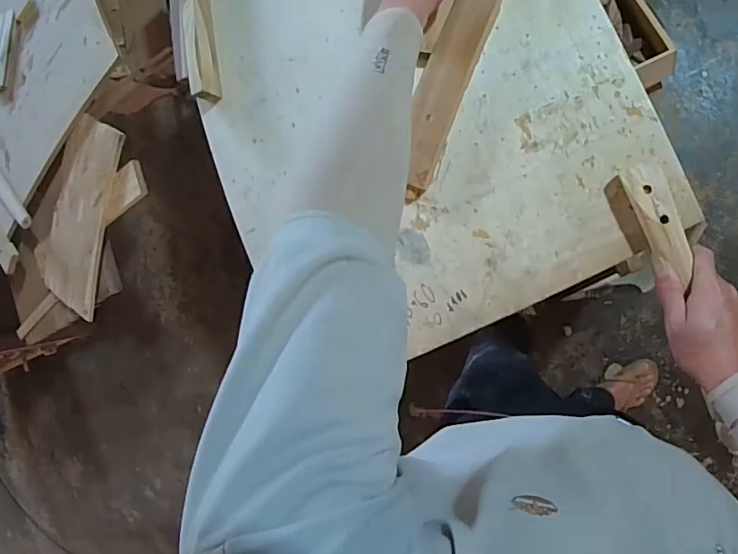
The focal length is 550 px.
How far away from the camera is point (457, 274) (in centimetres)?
60.2

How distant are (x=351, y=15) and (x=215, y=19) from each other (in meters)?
0.21

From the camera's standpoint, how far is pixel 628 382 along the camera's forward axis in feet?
4.55

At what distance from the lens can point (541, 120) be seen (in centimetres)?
54.7

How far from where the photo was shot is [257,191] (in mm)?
687

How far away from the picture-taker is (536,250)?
1.865 feet

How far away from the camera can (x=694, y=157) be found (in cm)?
129.0

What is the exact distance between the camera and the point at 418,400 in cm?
167.2

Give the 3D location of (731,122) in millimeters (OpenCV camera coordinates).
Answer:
(983, -414, 1235)

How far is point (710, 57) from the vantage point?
4.021ft

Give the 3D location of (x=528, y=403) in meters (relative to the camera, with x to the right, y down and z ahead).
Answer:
(0.206, 0.176, 0.716)

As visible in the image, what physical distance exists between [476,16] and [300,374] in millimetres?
441

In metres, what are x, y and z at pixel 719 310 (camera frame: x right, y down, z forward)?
(0.326, 0.042, 0.449)

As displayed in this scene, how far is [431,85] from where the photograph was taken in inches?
22.40
